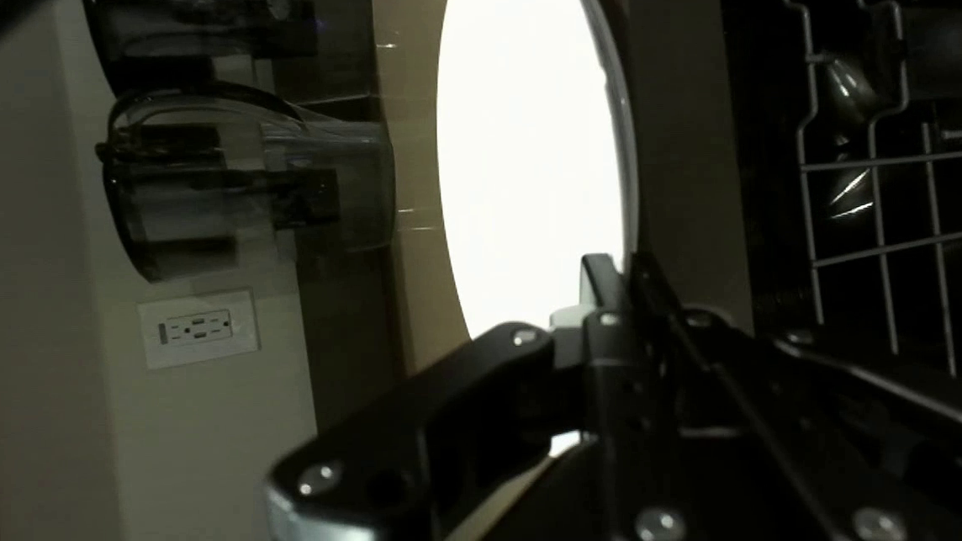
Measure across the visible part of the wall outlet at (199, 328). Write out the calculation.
Actual size ≈ 7.8 cm
Edges: (194, 296), (204, 360)
Size in pixels = √((204 − 194)² + (360 − 296)²) = 65 px
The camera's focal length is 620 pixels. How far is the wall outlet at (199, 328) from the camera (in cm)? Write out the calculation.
Distance from the camera = focal length × actual size ÷ size in pixels = 620 × 7.8 ÷ 65 = 74.4 cm
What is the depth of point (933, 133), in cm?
39.4
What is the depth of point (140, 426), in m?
0.720
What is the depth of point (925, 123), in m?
0.392
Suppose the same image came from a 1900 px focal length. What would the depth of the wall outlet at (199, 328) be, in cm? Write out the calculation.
Distance from the camera = focal length × actual size ÷ size in pixels = 1900 × 7.8 ÷ 65 = 228.0 cm
